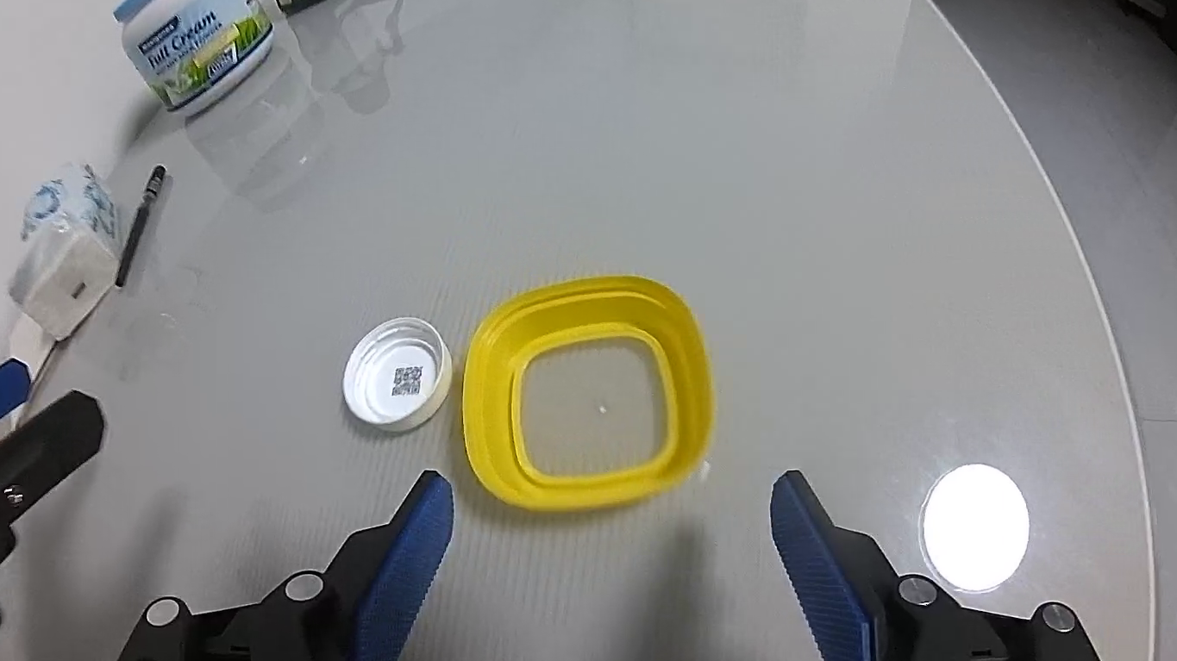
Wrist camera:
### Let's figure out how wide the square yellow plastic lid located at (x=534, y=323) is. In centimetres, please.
Approximately 7.3 cm

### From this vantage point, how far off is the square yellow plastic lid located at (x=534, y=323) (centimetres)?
Approximately 17.0 cm

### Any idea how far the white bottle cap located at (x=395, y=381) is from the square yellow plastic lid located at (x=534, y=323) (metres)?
Approximately 0.056 m

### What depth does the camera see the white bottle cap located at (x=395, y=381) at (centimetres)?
Approximately 17.9 cm

